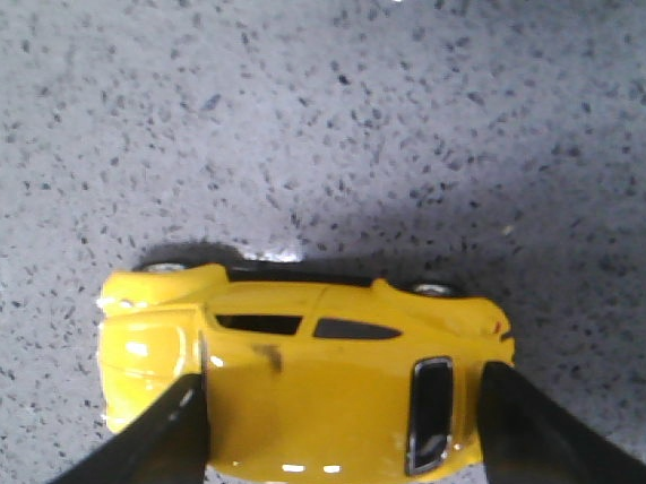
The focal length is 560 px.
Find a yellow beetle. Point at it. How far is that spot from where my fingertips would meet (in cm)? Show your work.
Where the fingertips would meet: pixel (353, 411), depth ≈ 11.7 cm
Yellow beetle: pixel (341, 385), depth ≈ 10.9 cm
Ahead = object depth − fingertip depth = 10.9 − 11.7 = -0.8 cm
Right of the fingertips ≈ -0.3 cm
Down from the fingertips ≈ -0.7 cm
Straight-line distance = √(ahead² + right² + down²) = √((-0.8)² + (-0.3)² + (-0.7)²) = 1.1 cm
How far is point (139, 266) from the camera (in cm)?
15.6
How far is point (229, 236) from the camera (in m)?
0.15
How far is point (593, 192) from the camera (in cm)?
13.4
